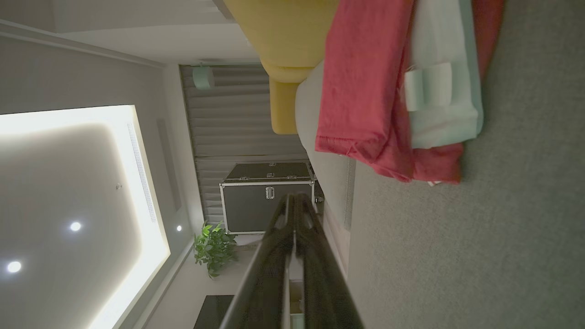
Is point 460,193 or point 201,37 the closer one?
point 460,193

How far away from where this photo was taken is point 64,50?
5.942 feet

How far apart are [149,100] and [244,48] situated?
5.461 feet

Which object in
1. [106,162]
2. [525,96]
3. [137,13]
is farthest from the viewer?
[106,162]

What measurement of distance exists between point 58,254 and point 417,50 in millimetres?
2923

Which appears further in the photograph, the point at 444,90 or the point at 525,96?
the point at 444,90

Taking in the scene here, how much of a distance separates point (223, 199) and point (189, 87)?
1.95 meters

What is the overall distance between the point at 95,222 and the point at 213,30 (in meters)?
2.30

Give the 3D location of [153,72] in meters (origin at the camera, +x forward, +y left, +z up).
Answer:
(3.161, 1.987, 1.578)

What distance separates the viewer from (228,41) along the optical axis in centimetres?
208.3

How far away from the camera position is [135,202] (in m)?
3.01

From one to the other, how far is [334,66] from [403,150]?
107mm

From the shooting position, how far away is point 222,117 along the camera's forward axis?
362.7cm

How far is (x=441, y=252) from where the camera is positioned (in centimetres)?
16.9

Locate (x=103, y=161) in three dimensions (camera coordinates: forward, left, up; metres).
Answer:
(2.467, 2.127, 0.242)

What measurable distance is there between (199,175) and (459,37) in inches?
165.20

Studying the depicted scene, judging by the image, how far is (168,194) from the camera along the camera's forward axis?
357.3 cm

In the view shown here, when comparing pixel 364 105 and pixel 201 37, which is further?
pixel 201 37

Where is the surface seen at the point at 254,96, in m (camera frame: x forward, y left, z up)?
(3.529, 0.603, 1.360)

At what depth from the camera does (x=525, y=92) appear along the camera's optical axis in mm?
107

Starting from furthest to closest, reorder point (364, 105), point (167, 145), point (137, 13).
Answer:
point (167, 145)
point (137, 13)
point (364, 105)

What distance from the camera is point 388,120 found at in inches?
6.27

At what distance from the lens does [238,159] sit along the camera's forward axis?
3.86m
